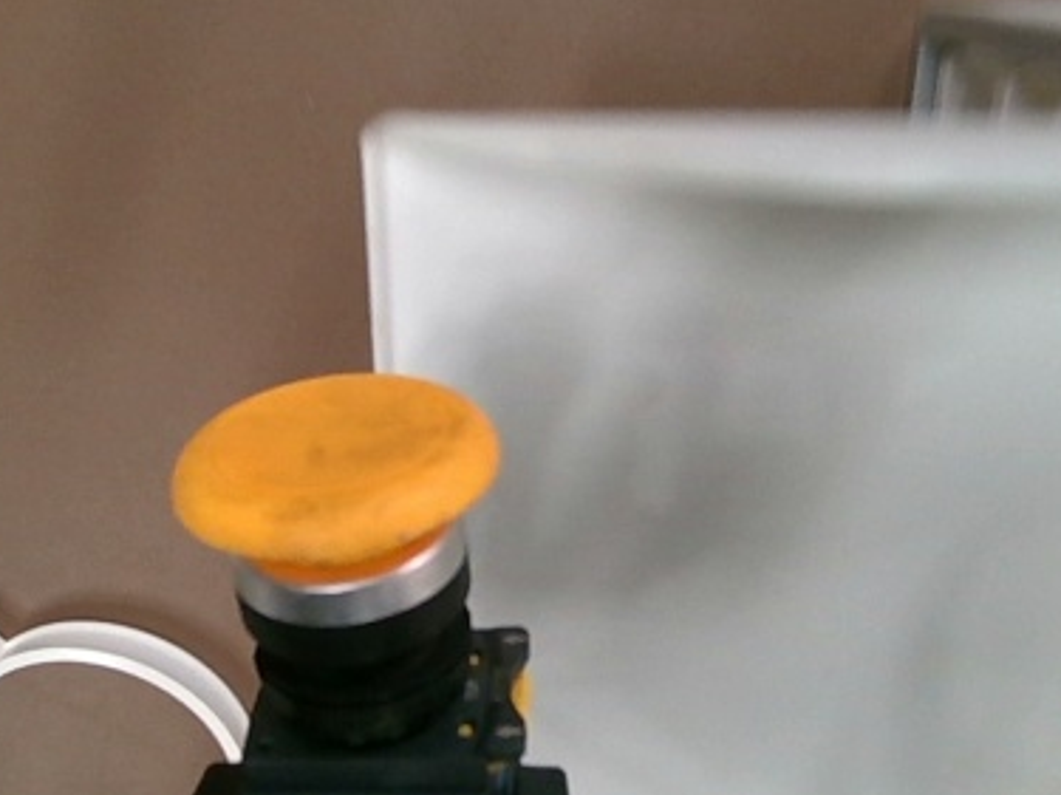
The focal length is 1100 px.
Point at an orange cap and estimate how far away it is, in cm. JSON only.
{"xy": [326, 479], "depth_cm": 13.0}
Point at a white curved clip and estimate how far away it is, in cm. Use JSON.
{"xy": [125, 649], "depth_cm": 54.3}
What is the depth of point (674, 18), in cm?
40.4
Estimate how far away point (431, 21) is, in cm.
41.3
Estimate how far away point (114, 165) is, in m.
0.450
